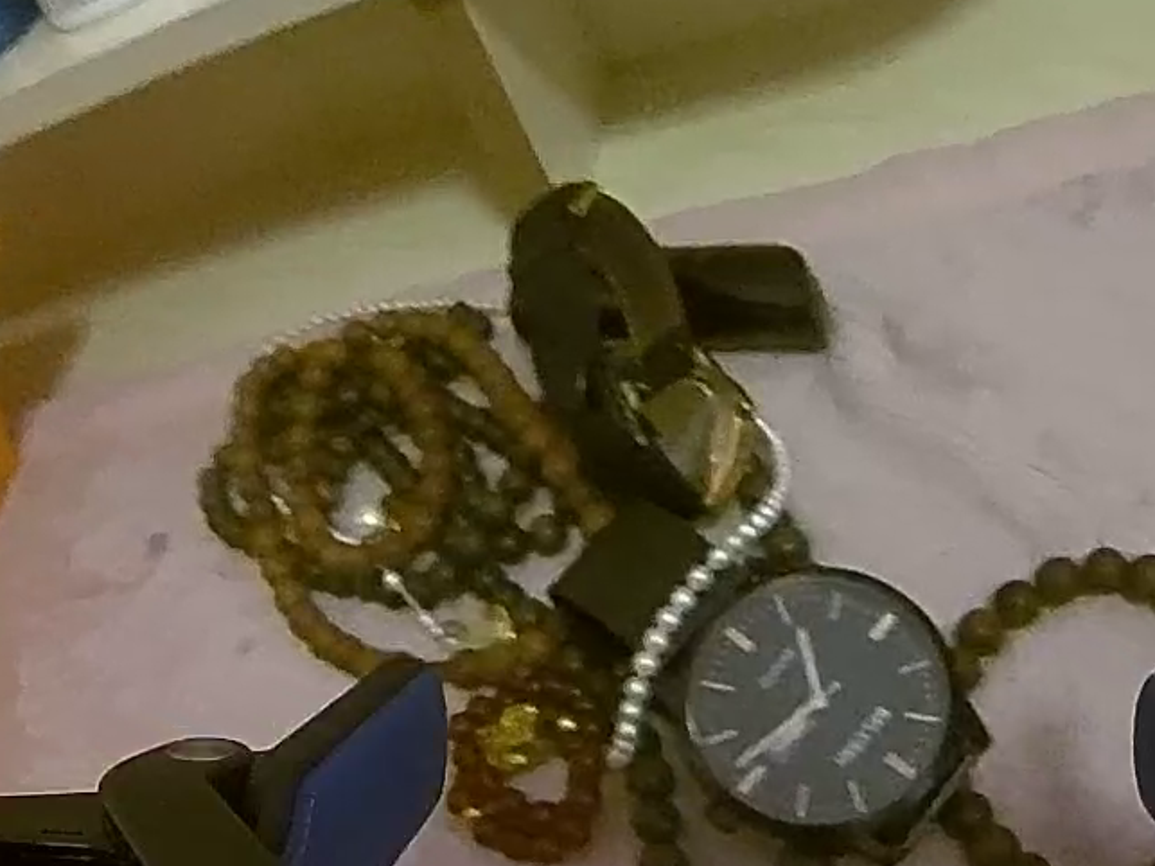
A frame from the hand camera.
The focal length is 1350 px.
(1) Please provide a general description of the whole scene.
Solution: An assortment of personal accessories, including strings of beads and a timepiece, rests on a pale pinkish surface. Pale raised walls or partitions are visible behind the items. Dark gripper parts, one with a blue face, intrude at the edge of the view.
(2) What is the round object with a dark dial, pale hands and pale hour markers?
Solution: It is an analogue wristwatch.
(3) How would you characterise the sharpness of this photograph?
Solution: The photograph is rather soft and blurry, with little fine detail visible.
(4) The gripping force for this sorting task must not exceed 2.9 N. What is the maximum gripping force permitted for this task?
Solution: 2.9 N.
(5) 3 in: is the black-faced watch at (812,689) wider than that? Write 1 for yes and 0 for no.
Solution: 0
